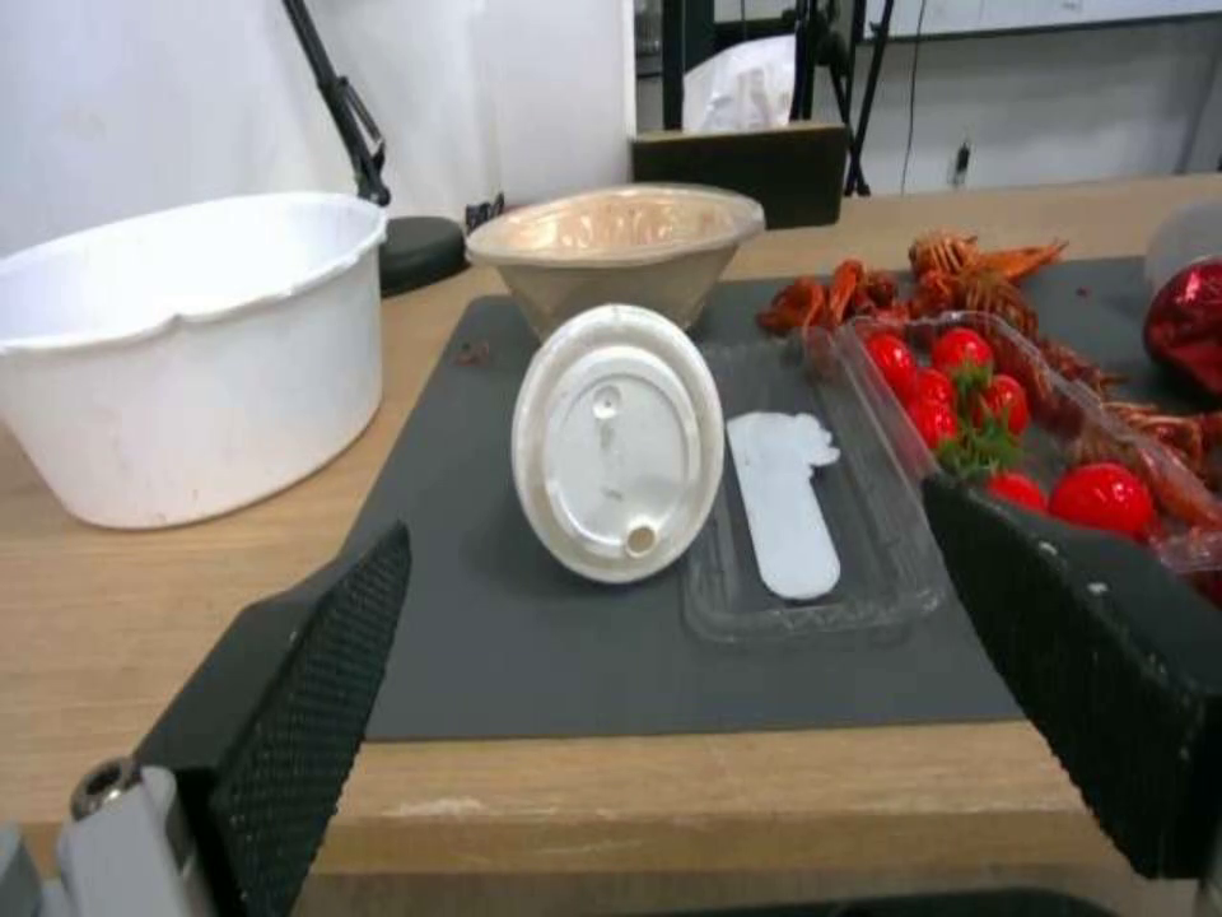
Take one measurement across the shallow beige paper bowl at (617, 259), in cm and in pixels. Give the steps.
True size ≈ 16.1 cm
Endpoints: (498, 268), (735, 251)
Size in the image = sqrt((735 - 498)^2 + (268 - 251)^2) = 238 px
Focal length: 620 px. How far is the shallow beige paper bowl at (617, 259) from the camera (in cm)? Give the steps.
Depth = focal length * true size / size in the image = 620 * 16.1 / 238 = 41.9 cm
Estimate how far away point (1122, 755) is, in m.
0.074
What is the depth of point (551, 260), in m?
0.392
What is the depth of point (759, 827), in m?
0.197
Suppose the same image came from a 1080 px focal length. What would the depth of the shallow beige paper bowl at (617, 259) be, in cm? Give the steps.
Depth = focal length * true size / size in the image = 1080 * 16.1 / 238 = 73.1 cm
